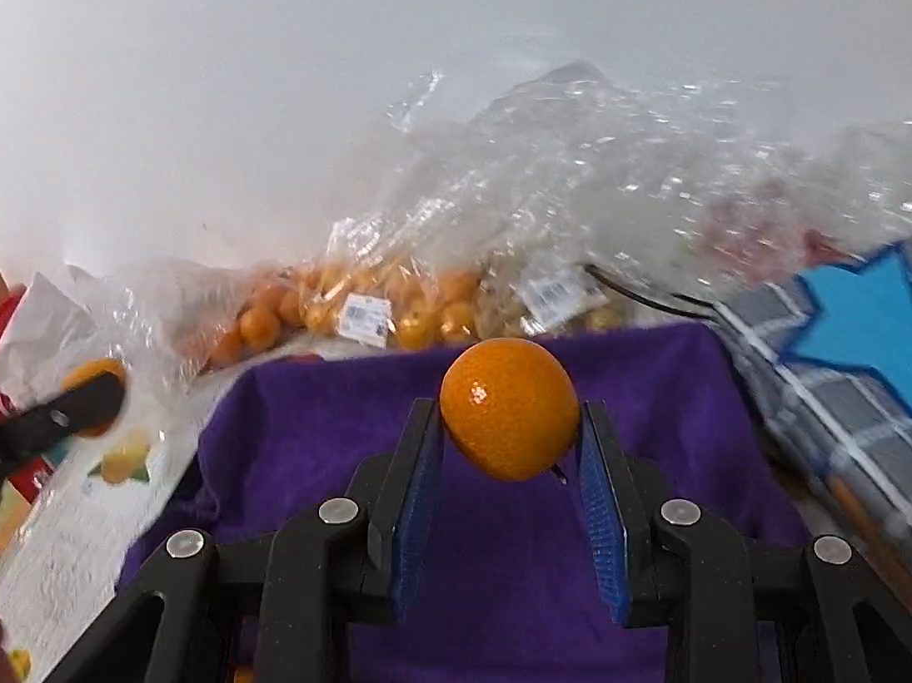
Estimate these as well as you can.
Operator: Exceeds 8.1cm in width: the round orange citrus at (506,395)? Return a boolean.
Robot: False
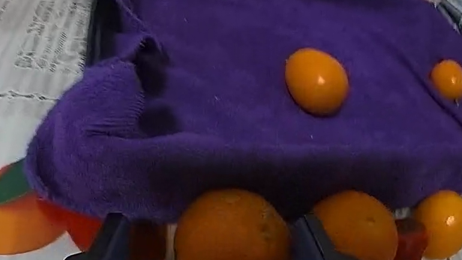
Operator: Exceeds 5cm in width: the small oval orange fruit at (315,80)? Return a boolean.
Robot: False
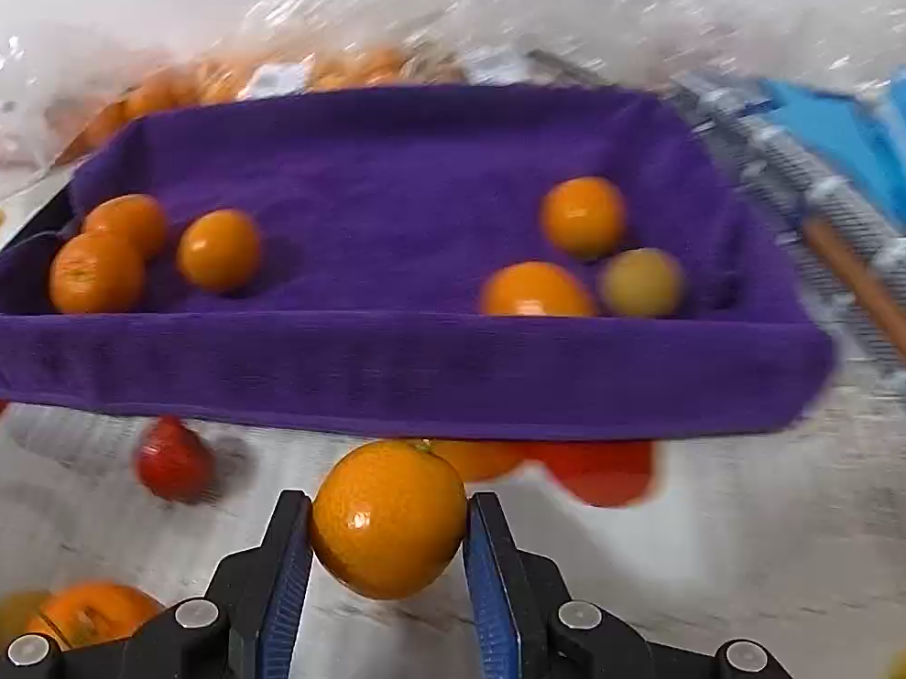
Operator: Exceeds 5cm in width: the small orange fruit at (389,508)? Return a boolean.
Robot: False
